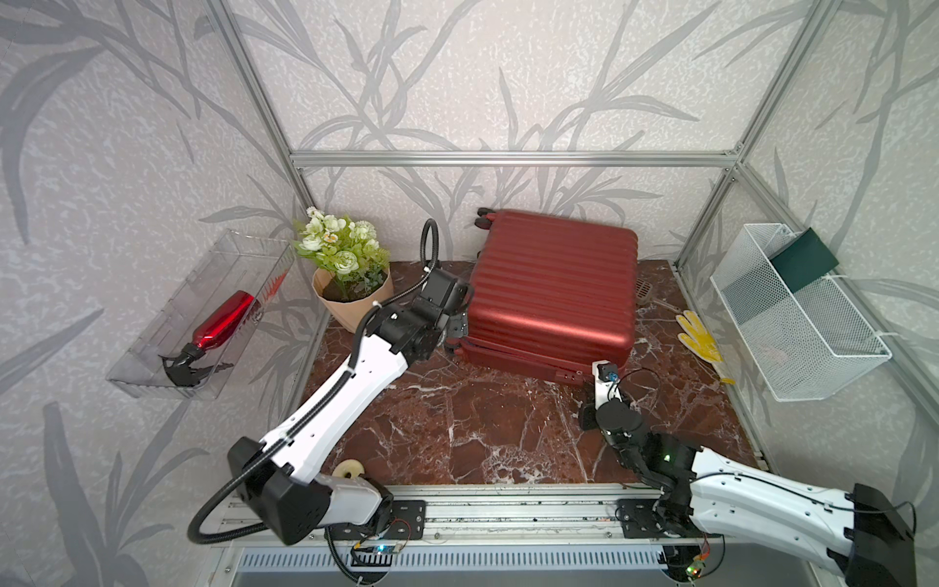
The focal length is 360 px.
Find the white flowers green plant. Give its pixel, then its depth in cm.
(358, 262), 86.9 cm
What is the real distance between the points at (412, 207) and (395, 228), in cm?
11.0
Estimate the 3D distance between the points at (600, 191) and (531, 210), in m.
0.212
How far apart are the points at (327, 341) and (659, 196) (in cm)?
107.1
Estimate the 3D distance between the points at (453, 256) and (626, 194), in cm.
59.4
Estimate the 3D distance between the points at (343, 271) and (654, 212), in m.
0.923
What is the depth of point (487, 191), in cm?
106.5
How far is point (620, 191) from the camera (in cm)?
106.8
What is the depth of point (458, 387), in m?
0.949
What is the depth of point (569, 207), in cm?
111.0
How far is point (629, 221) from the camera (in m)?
1.157
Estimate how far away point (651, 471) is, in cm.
58.2
